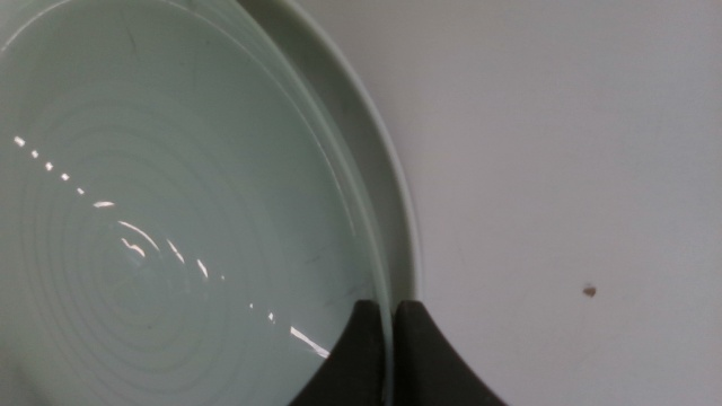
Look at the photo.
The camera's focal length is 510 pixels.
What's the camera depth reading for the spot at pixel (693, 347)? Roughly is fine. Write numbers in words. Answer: one hundred twenty-four millimetres
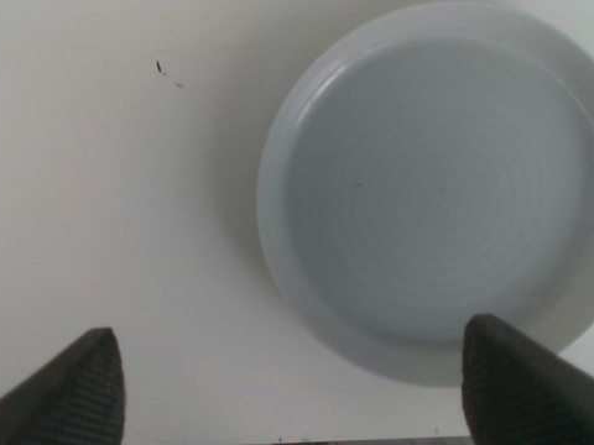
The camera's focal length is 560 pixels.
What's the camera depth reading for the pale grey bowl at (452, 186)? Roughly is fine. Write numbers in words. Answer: two hundred seventy-three millimetres
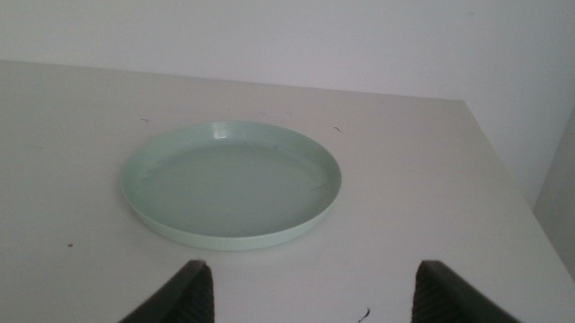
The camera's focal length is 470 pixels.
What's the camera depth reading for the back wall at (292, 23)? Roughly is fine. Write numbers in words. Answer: five hundred eighty-eight millimetres
